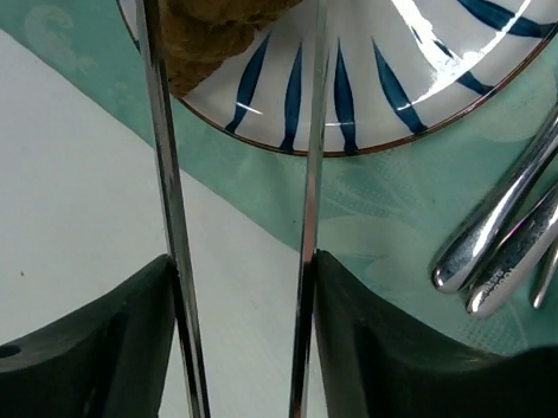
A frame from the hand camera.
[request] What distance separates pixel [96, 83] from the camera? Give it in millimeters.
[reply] I'd say 242 millimeters.
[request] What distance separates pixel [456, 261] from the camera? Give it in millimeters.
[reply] I'd say 203 millimeters.
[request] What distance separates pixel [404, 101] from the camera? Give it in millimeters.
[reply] I'd say 191 millimeters.
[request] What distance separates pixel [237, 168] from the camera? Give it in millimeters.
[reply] I'd say 227 millimeters.
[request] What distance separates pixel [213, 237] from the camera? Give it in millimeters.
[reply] I'd say 245 millimeters.
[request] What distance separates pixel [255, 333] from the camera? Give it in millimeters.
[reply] I'd say 251 millimeters.
